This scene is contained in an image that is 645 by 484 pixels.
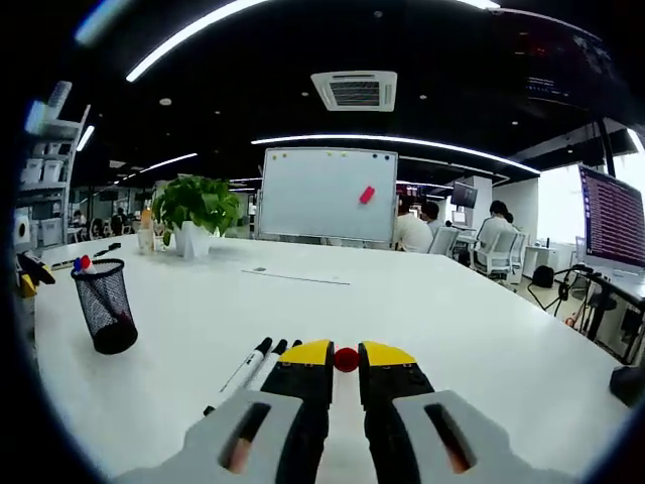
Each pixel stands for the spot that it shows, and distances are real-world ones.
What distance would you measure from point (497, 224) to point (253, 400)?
2.718m

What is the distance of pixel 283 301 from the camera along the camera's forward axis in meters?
0.367

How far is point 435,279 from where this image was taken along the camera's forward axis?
21.97 inches

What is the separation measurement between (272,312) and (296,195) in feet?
3.724

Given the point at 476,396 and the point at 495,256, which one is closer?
the point at 476,396

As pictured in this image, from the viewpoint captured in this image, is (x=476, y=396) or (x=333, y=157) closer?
(x=476, y=396)

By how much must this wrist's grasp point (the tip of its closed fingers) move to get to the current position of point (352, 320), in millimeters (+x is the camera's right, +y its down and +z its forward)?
(11, 58, 186)

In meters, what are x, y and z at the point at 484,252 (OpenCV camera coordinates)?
(1.747, 0.073, 2.116)

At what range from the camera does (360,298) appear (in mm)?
403

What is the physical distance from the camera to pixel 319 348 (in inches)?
3.68

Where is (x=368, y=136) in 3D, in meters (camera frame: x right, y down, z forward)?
(0.569, -2.053, 3.588)

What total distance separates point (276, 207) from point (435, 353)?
1336 mm

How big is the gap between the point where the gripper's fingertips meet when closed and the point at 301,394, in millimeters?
72

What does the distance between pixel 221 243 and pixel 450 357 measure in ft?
3.573

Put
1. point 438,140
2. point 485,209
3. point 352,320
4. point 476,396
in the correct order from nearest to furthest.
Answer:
1. point 476,396
2. point 352,320
3. point 438,140
4. point 485,209

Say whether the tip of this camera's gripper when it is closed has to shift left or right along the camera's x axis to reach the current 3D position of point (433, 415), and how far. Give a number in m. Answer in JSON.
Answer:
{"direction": "right", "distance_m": 0.018}

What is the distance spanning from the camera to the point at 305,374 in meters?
0.071

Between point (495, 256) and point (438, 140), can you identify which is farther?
point (438, 140)

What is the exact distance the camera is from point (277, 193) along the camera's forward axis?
136.2 cm

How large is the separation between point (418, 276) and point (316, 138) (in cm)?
403.9

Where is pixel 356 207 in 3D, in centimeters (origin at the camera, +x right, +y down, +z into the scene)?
(11.6, -24.6, 132.2)

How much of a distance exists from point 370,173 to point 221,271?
41.89 inches

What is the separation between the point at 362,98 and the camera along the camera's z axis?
86.86 inches

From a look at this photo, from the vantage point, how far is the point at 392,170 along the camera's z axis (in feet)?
4.124

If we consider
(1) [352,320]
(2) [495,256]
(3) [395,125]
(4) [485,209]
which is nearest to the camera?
(1) [352,320]

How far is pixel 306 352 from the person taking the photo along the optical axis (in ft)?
0.292

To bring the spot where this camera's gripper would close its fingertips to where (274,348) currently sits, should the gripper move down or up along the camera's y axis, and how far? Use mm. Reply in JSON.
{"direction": "down", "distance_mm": 57}
